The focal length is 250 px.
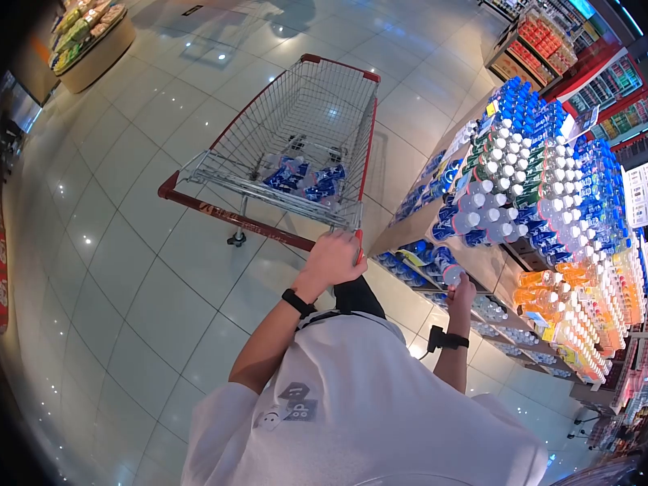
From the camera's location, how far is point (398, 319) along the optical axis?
1.582 meters

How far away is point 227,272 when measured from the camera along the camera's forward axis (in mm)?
1432

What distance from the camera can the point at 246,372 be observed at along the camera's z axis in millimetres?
390

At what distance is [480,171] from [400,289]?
38.89 inches

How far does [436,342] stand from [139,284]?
5.637ft

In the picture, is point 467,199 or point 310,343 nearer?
point 310,343

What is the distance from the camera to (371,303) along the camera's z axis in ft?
2.668

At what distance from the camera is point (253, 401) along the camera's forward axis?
0.313 m

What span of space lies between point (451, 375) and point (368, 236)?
1.186 metres

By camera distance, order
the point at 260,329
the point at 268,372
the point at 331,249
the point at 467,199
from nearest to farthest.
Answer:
the point at 268,372 → the point at 260,329 → the point at 331,249 → the point at 467,199

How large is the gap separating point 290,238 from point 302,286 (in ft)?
0.386

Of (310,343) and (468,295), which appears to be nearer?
(310,343)

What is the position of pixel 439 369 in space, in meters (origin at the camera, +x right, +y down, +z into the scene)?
(0.259, 0.295, 0.473)

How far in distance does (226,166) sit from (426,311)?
57.01 inches

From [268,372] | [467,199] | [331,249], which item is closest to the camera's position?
[268,372]

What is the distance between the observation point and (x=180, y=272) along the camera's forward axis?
1383mm

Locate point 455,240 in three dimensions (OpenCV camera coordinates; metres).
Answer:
(0.473, -0.008, 0.809)

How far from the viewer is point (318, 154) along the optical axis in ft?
3.798

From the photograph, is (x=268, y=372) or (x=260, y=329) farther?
(x=260, y=329)

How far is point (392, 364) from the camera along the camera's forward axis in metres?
0.327

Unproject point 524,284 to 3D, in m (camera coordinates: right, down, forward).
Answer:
(0.835, 0.180, 0.784)

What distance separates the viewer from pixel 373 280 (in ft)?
5.417

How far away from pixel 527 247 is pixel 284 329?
906 millimetres
